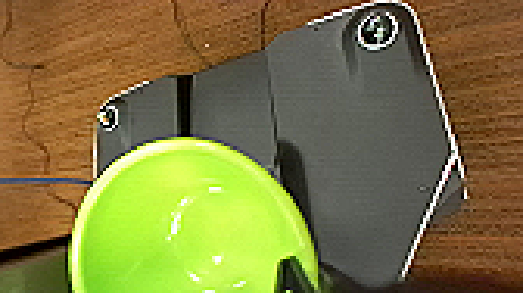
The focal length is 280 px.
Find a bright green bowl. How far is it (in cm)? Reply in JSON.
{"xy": [188, 222], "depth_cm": 15.9}
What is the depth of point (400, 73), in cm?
38.8
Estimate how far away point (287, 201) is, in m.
0.137
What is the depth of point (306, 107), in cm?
43.2
